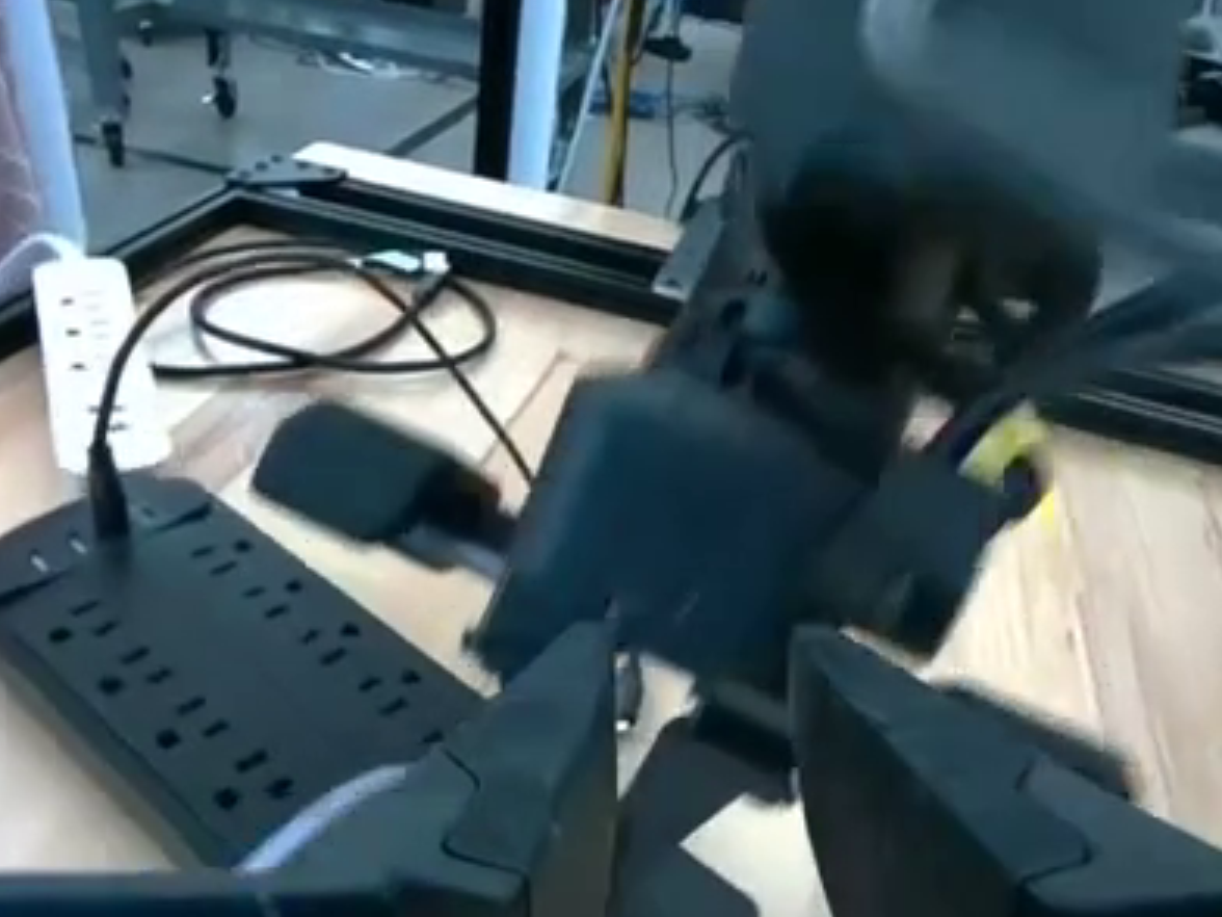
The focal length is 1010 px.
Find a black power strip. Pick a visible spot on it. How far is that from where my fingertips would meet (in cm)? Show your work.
Where the fingertips would meet: at (707, 666), depth: about 11.0 cm
Black power strip: at (226, 684), depth: about 31.9 cm
Forward = object depth - fingertip depth = 31.9 - 11.0 = 20.9 cm
Right of the fingertips: about -13.3 cm
Down from the fingertips: about 4.3 cm
Straight-line distance = sqrt(forward^2 + right^2 + down^2) = sqrt(20.9^2 + (-13.3)^2 + 4.3^2) = 25.1 cm
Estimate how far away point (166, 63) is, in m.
3.71
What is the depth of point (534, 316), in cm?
62.5
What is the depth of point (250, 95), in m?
3.57
